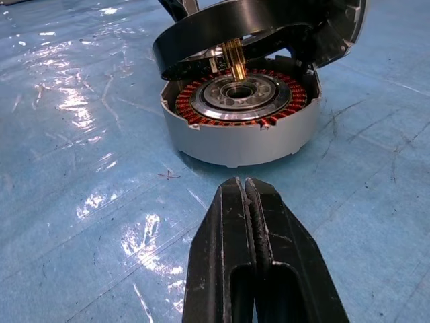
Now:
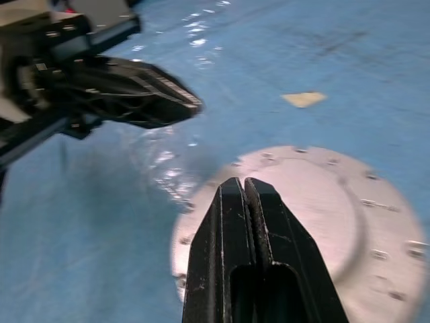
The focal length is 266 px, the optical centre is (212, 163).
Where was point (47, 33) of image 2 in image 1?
out of view
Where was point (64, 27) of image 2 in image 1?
out of view
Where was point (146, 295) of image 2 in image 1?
[124, 157]
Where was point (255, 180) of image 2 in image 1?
on the gripper
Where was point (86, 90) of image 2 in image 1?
out of view
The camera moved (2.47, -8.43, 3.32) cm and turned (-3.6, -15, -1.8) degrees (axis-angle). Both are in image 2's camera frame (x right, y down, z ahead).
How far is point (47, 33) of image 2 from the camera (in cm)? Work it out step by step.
Same point in image 1: out of view, so can't triangulate
Estimated depth ~ 12.1 cm
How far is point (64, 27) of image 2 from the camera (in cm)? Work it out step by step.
Same point in image 1: out of view, so can't triangulate
Estimated depth ~ 12.5 cm
